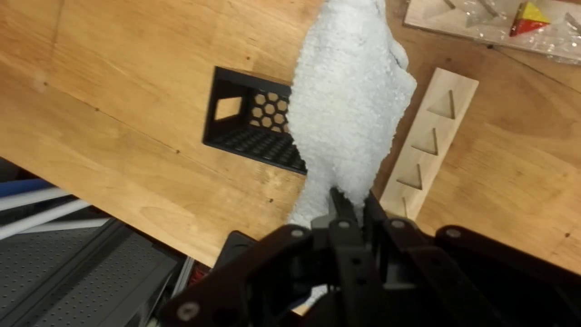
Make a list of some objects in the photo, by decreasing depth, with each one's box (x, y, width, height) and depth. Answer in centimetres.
- black plastic object: [0, 219, 179, 108]; 113.3 cm
- black plastic object: [202, 67, 104, 107]; 42.7 cm
- wooden board with triangular slots: [380, 68, 98, 152]; 40.9 cm
- clear plastic bag: [460, 0, 121, 60]; 37.4 cm
- red and yellow triangle: [510, 1, 40, 35]; 35.8 cm

